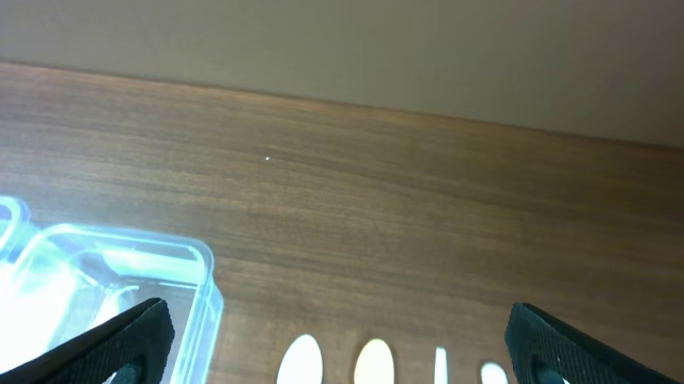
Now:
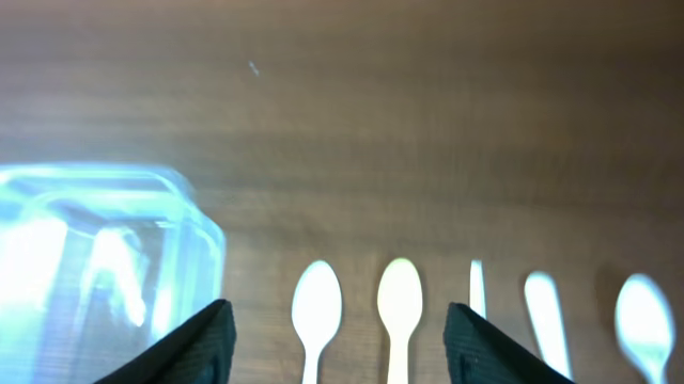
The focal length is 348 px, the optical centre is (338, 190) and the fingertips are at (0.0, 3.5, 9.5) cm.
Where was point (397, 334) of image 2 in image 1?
out of view
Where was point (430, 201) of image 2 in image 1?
[405, 288]
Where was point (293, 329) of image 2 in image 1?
out of view
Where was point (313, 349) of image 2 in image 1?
out of view
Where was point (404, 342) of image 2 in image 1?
out of view
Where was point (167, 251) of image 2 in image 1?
[171, 311]
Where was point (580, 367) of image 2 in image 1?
out of view
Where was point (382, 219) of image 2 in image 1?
[363, 300]
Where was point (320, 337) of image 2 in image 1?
out of view
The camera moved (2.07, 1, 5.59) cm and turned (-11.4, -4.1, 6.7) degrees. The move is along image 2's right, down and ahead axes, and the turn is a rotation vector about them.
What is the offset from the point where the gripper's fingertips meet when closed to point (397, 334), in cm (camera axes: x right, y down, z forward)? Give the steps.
Same point in image 1: out of view, so can't triangulate
Depth by eye ≈ 26.2 cm
Right of the camera = (x - centre x) · depth / focal length = (397 - 338) · 26.2 / 348 = 4.4 cm
Down from the camera = (y - centre y) · depth / focal length = (334 - 190) · 26.2 / 348 = 10.8 cm
From the fingertips = (right, down, depth) - fingertips = (4.4, 10.8, 26.2) - (0.0, 3.5, 9.5) = (4.4, 7.3, 16.7) cm
Would the fingertips close on that exact spot? no
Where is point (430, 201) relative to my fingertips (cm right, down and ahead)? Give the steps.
Same point in image 1: (405, 288)
Lens distortion: small
Without the rotation = (405, 288) rotated by (11.4, 4.1, -6.7) degrees = (435, 208)
Parallax in y = 208 - 201 = 7 px, too small to triangulate
Depth by eye ≈ 29.7 cm
Right of the camera = (x - centre x) · depth / focal length = (430 - 338) · 29.7 / 348 = 7.9 cm
Down from the camera = (y - centre y) · depth / focal length = (201 - 190) · 29.7 / 348 = 0.9 cm
From the fingertips = (right, down, depth) - fingertips = (7.9, 0.9, 29.7) - (0.0, 3.5, 9.5) = (7.9, -2.6, 20.2) cm
Would the fingertips close on that exact spot? no
